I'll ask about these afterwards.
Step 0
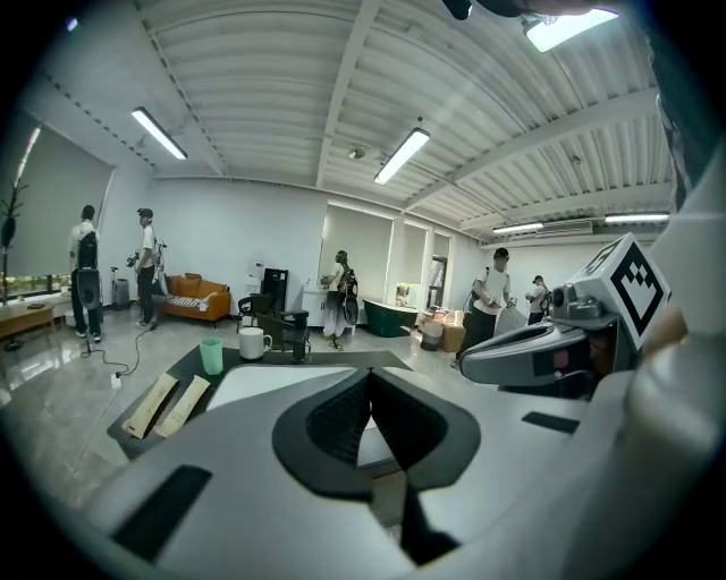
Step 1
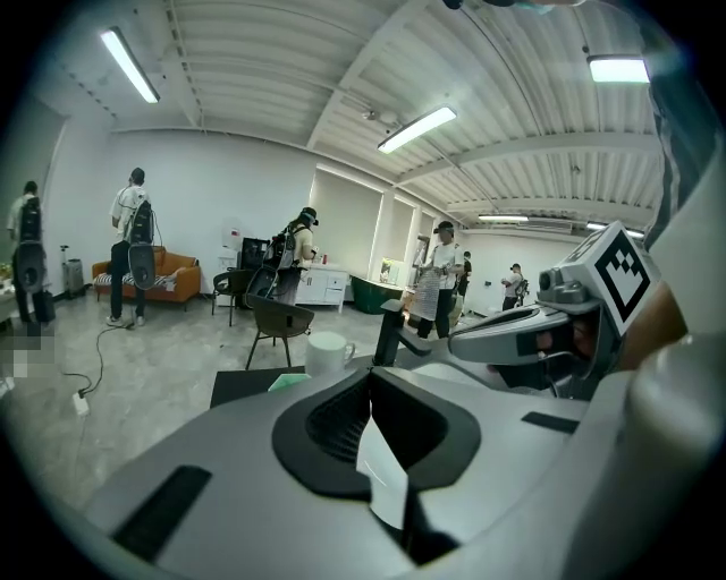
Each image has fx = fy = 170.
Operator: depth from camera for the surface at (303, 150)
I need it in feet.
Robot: 8.0
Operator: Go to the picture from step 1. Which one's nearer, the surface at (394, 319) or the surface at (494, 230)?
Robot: surface at (394, 319)
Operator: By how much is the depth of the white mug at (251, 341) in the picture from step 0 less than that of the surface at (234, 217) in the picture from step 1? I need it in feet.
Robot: 5.4
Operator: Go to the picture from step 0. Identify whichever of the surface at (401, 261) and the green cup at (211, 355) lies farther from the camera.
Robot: surface at (401, 261)
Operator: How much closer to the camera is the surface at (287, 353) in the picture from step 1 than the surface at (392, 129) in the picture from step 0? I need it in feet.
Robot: 1.3
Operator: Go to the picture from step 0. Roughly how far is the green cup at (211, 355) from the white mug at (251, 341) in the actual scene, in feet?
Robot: 0.5
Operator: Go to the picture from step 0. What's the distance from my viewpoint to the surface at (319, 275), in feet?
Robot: 11.0
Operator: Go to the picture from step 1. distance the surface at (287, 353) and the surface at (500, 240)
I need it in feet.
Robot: 18.4
